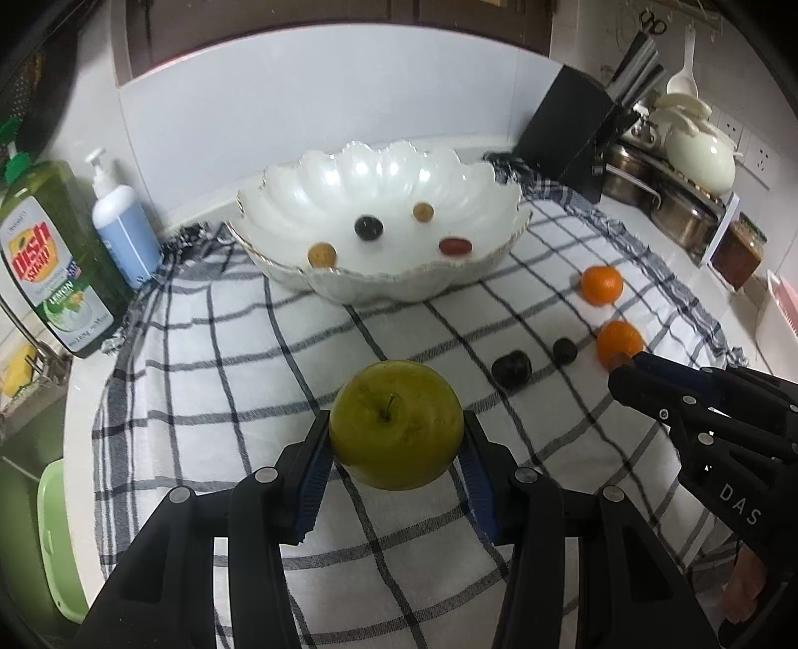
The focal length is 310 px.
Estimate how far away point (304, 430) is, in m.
0.19
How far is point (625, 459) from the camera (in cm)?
16.7
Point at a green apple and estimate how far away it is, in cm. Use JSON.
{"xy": [397, 418], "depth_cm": 9.2}
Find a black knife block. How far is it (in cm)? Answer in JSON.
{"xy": [558, 141], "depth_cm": 36.1}
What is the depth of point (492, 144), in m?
0.45
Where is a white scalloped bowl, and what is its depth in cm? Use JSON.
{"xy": [308, 201], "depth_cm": 32.8}
